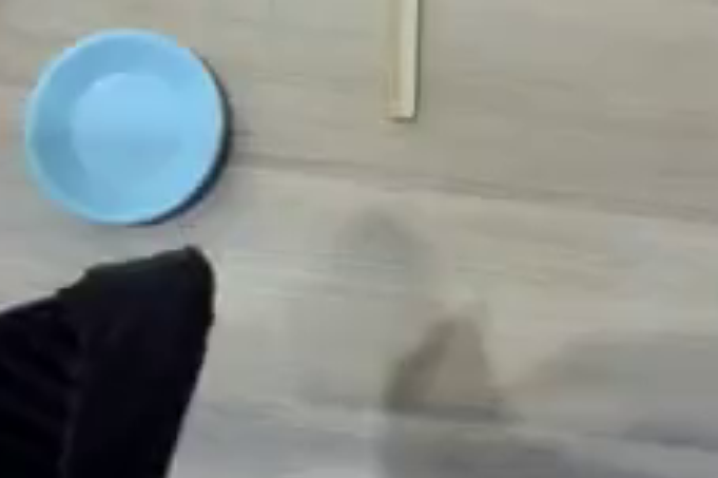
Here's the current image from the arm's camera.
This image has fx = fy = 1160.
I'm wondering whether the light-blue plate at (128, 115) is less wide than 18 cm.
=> yep
